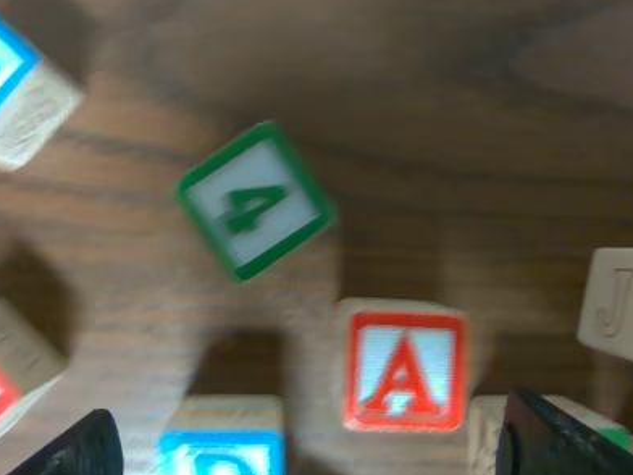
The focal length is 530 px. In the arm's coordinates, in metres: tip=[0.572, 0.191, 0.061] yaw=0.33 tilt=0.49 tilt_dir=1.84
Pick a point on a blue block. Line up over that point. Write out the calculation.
Blue block: at (231, 459)
Going straight down, the gripper lands at: (290, 382)
Error right in the picture ≈ -0.015 m
Error up in the picture ≈ -0.013 m
Picture right, in the arm's axes = (cos(yaw), sin(yaw)) = (cos(0.33), sin(0.33)) = (0.946, 0.324)
Picture up, in the arm's axes = (-sin(yaw), cos(yaw)) = (-0.324, 0.946)
Move = error right * picture right + error up * picture up = -0.015 * (0.946, 0.324) + (-0.013) * (-0.324, 0.946) = (-0.010, -0.017) m
Target = tip + move = (0.572, 0.191) + (-0.010, -0.017) = (0.562, 0.174) m
Length of the move = sqrt((-0.010)^2 + (-0.017)^2) = 0.01972 m
Lined up before the move (within 0.02 m)? 0.01972 < 0.02, so yes
